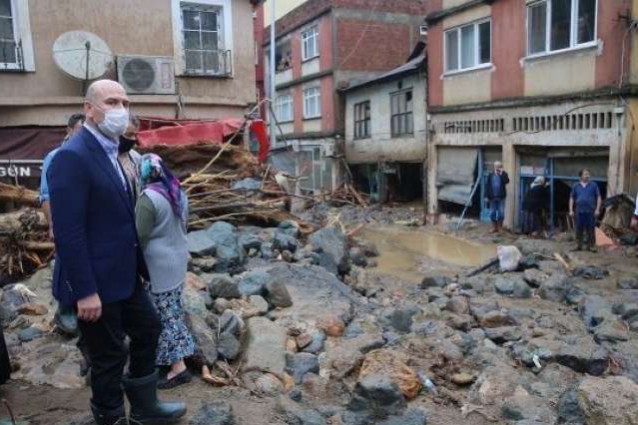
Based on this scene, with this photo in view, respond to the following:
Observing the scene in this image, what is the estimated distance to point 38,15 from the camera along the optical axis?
968 centimetres

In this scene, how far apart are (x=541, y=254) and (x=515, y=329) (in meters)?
4.98

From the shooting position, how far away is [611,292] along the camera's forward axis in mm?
8273

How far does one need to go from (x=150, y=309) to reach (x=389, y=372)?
1.99 m

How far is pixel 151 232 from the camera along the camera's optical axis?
3205 mm

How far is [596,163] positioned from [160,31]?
10.0 metres

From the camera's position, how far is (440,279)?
9020 mm

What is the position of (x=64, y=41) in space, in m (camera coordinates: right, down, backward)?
(-4.67, -3.14, -9.57)

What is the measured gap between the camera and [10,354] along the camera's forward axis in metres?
4.15

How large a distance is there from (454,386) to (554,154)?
1027 centimetres

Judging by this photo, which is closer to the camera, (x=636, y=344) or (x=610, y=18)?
(x=636, y=344)

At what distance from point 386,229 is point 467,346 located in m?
11.6

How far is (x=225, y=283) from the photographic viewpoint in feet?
17.9

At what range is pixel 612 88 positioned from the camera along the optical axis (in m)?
11.4

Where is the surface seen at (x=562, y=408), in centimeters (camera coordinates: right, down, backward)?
(175, 141, -379)

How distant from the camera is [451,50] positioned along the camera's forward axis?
1632 centimetres

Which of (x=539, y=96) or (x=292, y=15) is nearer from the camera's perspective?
(x=539, y=96)

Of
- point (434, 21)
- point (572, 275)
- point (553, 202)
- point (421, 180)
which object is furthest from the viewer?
point (421, 180)

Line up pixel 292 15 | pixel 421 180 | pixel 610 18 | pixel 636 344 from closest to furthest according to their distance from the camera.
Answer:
pixel 636 344, pixel 610 18, pixel 421 180, pixel 292 15

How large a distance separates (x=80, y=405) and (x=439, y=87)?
15.4 meters

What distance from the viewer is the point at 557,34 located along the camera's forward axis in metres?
12.8

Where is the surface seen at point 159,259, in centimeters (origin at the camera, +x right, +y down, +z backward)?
(-101, 30, -331)

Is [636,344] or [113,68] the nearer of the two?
[636,344]
